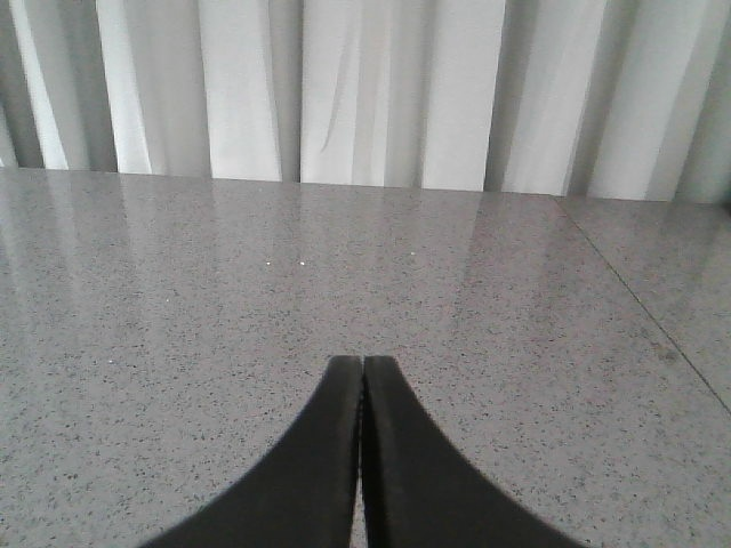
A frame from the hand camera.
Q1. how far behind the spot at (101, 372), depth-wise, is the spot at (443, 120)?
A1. Approximately 0.340 meters

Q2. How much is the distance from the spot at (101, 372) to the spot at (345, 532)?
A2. Approximately 0.441 meters

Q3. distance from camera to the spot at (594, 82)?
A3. Approximately 0.786 meters

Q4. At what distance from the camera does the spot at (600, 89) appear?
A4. Approximately 0.798 meters

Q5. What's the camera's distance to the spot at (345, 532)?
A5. Approximately 0.060 meters

